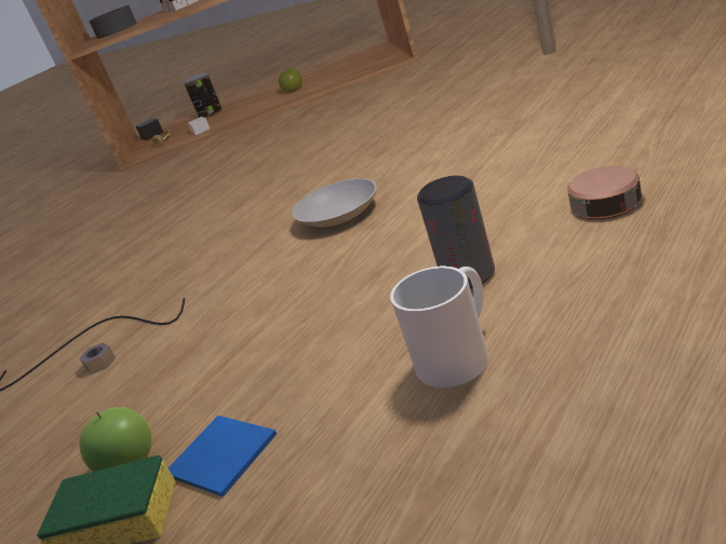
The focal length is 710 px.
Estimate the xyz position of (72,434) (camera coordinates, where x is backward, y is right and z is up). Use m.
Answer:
(-0.838, -0.349, -0.195)

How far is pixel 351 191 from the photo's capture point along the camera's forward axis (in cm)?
118.6

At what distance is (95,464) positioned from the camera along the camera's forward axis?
70.6 cm

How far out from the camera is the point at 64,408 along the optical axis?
0.896 m

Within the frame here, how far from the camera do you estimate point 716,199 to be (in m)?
0.852

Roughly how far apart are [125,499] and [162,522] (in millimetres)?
41

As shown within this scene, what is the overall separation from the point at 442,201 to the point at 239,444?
0.340m

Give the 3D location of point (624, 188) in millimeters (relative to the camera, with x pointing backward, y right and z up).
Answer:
(-871, 315, 101)

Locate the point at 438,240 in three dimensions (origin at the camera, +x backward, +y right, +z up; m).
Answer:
(-0.822, 0.086, 0.037)

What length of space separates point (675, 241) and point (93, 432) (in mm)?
657

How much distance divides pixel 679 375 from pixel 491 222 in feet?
1.278

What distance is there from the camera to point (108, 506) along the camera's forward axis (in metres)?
0.646

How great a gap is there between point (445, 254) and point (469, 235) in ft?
0.117

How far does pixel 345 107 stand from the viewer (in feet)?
5.544

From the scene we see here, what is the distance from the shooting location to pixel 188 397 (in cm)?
83.1

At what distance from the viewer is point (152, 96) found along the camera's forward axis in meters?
2.659

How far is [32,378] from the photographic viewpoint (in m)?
0.994

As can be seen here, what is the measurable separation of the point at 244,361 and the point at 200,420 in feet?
0.338
